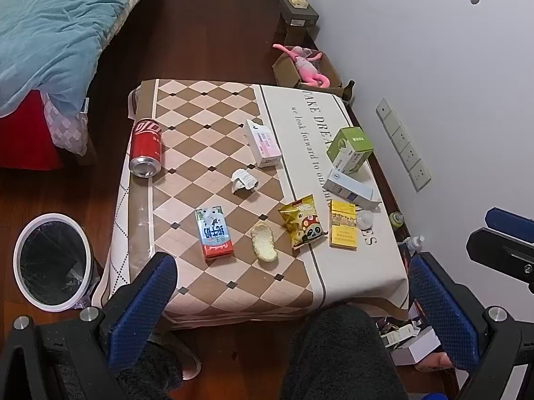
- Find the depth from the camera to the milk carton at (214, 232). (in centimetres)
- ~45.0 cm
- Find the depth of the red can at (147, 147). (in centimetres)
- ~47.4 cm
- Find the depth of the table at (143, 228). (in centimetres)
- ~44.5 cm
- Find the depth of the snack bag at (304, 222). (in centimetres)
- ~49.3 cm
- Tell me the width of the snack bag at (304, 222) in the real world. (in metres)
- ~0.062 m
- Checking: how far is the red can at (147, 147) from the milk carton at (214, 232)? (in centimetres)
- ~20.3 cm
